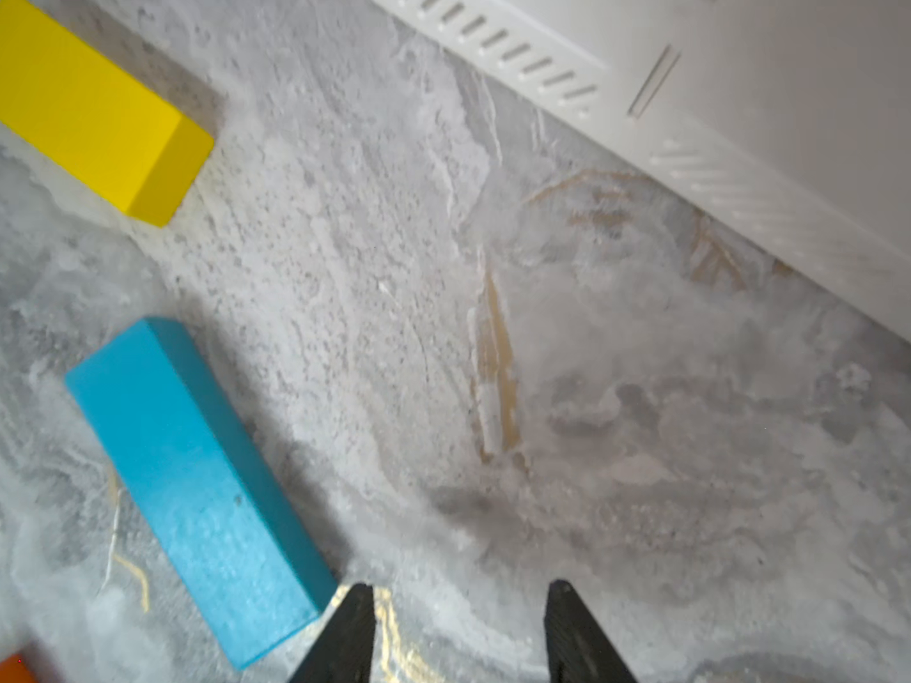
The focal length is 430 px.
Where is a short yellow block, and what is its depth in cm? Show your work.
Location: (48, 85)
Edges: (49, 157), (116, 65)
Apparent size = √((116 - 49)² + (157 - 65)²) = 114 px
Real size ≈ 2.9 cm
Distance from the camera = focal length · real size / apparent size = 430 · 2.9 / 114 = 10.9 cm
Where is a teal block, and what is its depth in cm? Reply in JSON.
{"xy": [154, 405], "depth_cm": 11.6}
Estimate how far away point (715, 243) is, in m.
0.124
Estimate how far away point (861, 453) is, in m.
0.122
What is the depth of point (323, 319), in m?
0.129
